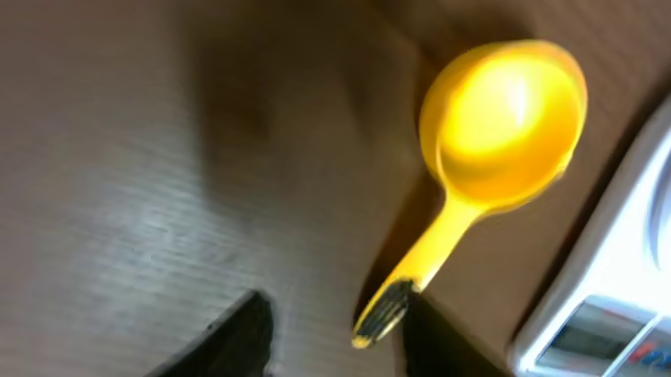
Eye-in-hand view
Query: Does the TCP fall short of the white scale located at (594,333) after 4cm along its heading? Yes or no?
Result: yes
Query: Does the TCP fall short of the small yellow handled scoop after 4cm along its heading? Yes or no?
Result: yes
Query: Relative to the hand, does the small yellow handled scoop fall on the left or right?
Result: right
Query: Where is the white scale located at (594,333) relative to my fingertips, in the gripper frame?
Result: 15.5cm right / 9.5cm down / 7.3cm forward
